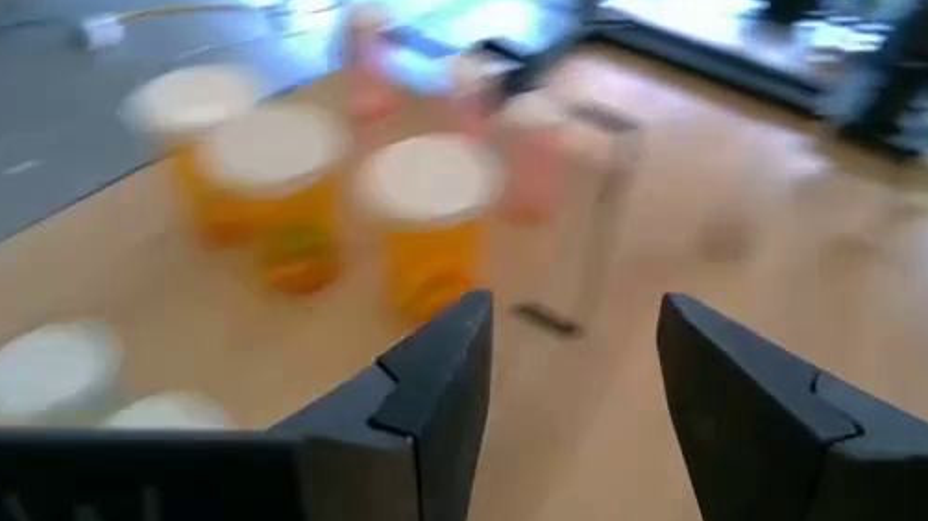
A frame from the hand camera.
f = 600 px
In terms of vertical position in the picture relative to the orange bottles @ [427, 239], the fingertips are further down.
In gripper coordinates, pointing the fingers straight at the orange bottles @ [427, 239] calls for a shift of 4.6 centimetres to the left and 2.8 centimetres down.
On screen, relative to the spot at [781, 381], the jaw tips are higher.
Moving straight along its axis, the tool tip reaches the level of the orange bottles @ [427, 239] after 11.0 centimetres.
